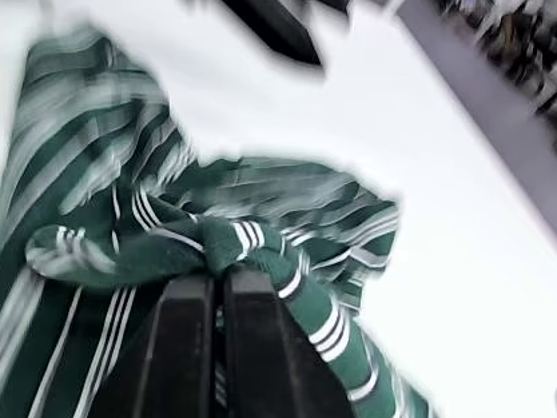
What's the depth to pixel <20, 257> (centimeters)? 14.0 cm
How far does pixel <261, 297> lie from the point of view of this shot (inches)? 3.0 in
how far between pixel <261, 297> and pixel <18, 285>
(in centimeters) 10.7 cm
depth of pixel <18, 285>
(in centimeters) 13.4 cm
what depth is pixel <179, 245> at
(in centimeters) 10.3 cm
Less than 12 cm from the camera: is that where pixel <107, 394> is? yes
